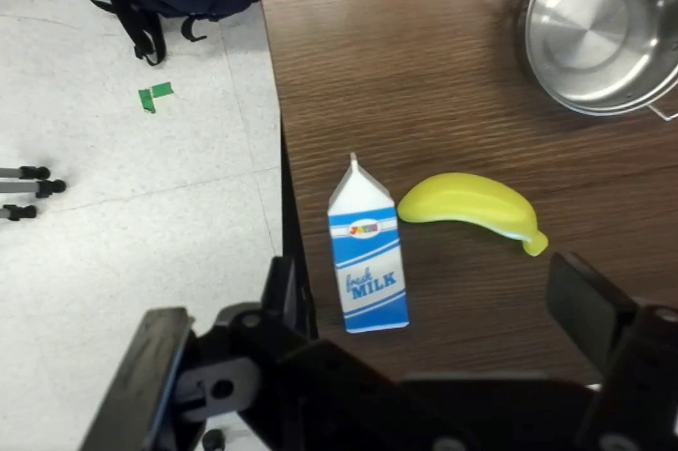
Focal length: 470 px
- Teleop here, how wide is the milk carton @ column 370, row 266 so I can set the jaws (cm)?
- 4.0 cm
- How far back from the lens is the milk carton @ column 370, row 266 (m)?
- 0.275 m
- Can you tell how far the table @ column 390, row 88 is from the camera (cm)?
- 29.7 cm
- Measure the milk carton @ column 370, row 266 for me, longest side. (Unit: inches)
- 4.2 in
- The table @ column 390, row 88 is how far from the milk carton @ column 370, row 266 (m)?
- 0.114 m
